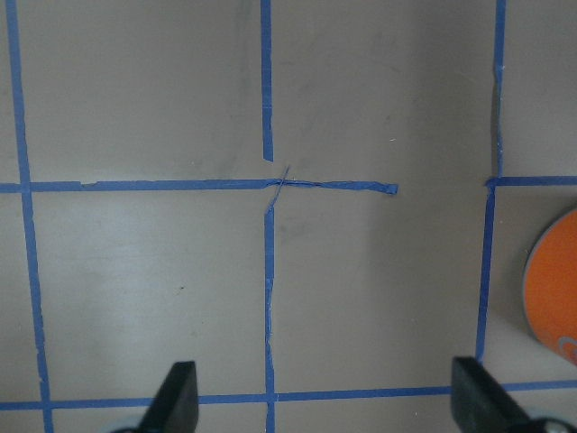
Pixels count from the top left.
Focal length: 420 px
- Need depth of the point at <530, 367> from the camera.
1: 48 cm 2: 146 cm 3: 84 cm 4: 256 cm
- 1
- What's the depth to the point at <161, 334>?
1: 72 cm 2: 45 cm 3: 187 cm 4: 116 cm
- 2
- Camera-to-point at <423, 412> range?
1: 29 cm 2: 48 cm
- 2
- How far is the point at <161, 334> from the point at <138, 266>?
1: 8 cm 2: 40 cm 3: 23 cm 4: 13 cm
- 1
- What's the distance from my viewpoint to the point at <410, 401>?
1: 28 cm 2: 48 cm 3: 80 cm
- 2
- How far are the point at <423, 412> and the point at <280, 402> from each other?
1: 32 cm 2: 16 cm 3: 9 cm 4: 61 cm
- 2
- How far is the point at <530, 367> to the point at <410, 401>?
1: 28 cm 2: 14 cm
- 2
- Give me the depth of the point at <138, 266>.
1: 44 cm 2: 13 cm 3: 20 cm 4: 29 cm
- 1
